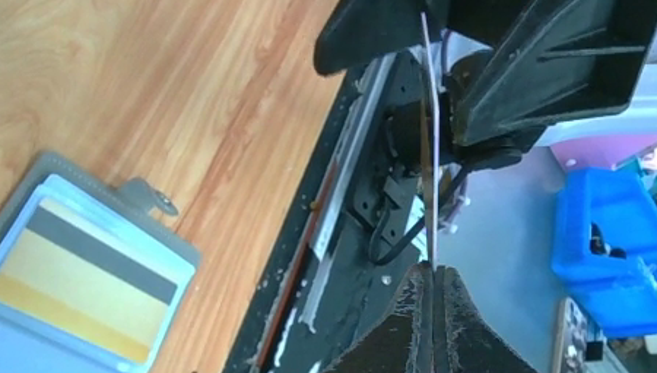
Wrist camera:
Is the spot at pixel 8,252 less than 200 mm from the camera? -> no
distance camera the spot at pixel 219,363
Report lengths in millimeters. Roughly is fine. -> Maybe 398 mm.
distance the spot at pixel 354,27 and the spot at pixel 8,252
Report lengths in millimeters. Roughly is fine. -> ~203 mm
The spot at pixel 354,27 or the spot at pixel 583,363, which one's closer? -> The spot at pixel 354,27, it seems.
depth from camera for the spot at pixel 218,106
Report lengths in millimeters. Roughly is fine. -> I'd say 440 mm.
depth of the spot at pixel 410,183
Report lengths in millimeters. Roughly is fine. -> Depth: 576 mm.
